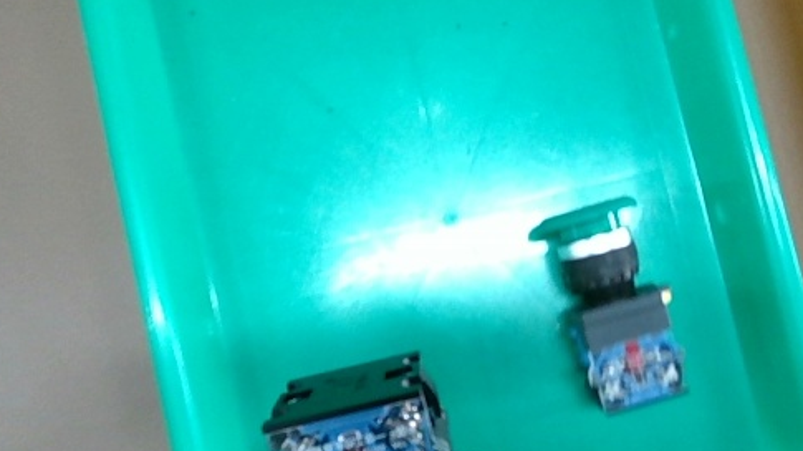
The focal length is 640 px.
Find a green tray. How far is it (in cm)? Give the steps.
Location: (368, 68)
Opposite edges: (141, 293), (770, 162)
Span in pixels = √((770 - 141)² + (293 - 162)²) = 642 px
Real span ≈ 25.0 cm
Distance = focal length × real span / span in pixels = 640 × 25.0 / 642 = 24.9 cm
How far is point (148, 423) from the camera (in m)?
0.27
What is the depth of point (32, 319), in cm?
27.5
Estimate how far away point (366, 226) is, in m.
0.27
